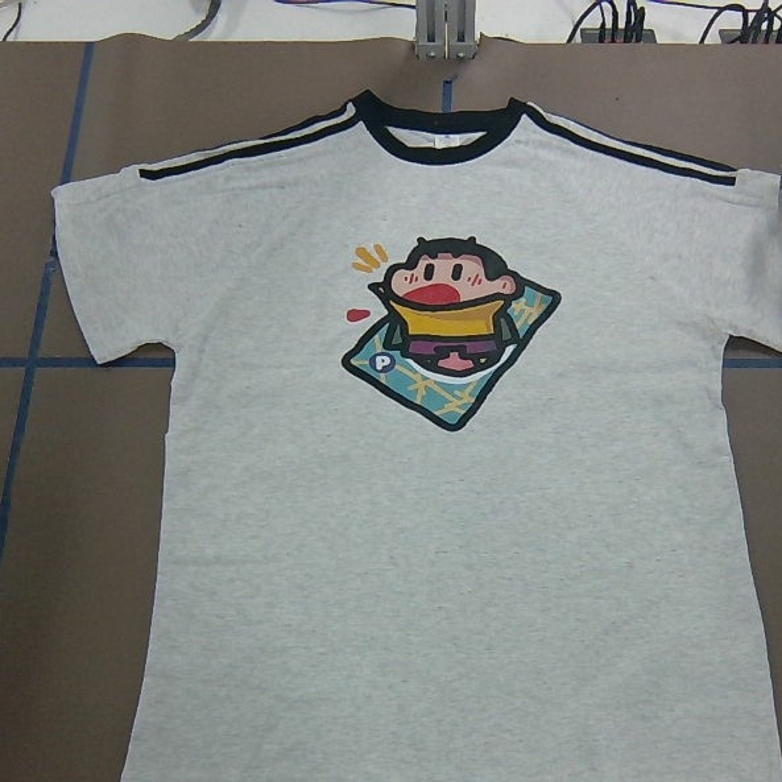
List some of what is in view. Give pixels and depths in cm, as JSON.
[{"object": "grey cartoon print t-shirt", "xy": [450, 499], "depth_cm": 84.5}, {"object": "aluminium frame post", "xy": [443, 29], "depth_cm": 99.7}]
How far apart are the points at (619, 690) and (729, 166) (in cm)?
56.6
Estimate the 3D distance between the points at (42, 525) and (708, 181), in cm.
74.0
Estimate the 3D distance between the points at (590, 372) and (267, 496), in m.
0.33
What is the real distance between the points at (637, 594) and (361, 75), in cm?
64.2
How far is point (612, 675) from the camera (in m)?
0.78
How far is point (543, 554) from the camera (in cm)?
82.6
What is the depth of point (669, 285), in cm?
92.5
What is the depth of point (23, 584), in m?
0.82
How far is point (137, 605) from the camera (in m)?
0.81
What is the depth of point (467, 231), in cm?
94.4
